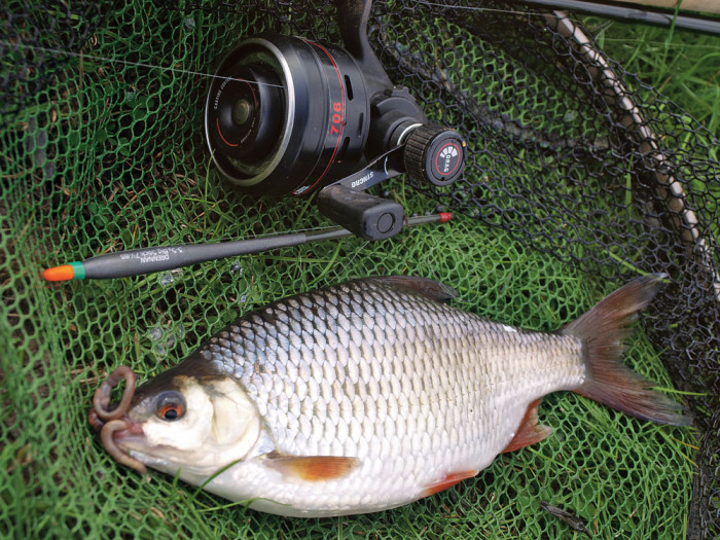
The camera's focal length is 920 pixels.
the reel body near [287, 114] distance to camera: 400 millimeters
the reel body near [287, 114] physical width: 73 millimeters
